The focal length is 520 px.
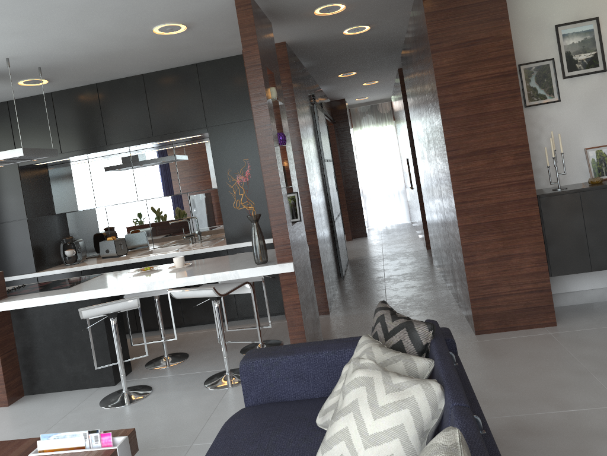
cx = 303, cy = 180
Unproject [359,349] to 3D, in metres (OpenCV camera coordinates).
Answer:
(0.23, 0.69, 2.14)

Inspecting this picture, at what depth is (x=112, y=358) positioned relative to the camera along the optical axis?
12.8 feet

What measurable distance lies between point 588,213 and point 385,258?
12.3ft

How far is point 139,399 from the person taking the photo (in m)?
3.52

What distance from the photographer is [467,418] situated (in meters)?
1.41

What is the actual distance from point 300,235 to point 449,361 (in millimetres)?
2184

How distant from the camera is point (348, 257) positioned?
7730 millimetres

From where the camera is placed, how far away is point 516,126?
11.9 ft

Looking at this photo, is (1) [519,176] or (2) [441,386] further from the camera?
(1) [519,176]

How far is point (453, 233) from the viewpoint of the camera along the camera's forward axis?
406cm

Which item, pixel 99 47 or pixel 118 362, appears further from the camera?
pixel 99 47

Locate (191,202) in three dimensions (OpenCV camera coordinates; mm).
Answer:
(-1248, 234, 5848)

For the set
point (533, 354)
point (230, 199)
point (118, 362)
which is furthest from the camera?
point (230, 199)

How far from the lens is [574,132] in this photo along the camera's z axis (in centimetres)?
398

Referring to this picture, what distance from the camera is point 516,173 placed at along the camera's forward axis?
3.64 m

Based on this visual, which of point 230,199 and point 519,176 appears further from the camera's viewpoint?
point 230,199

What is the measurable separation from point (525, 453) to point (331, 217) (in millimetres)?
4235

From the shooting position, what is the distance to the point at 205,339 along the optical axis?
4.68 m

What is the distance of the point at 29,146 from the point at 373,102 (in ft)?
22.5

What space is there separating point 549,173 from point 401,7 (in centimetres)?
177

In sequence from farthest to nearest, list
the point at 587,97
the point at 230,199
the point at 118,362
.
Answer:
the point at 230,199, the point at 587,97, the point at 118,362

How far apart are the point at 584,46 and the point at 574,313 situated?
199 centimetres

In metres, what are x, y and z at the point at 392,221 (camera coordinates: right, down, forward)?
(1.82, 0.82, 10.74)
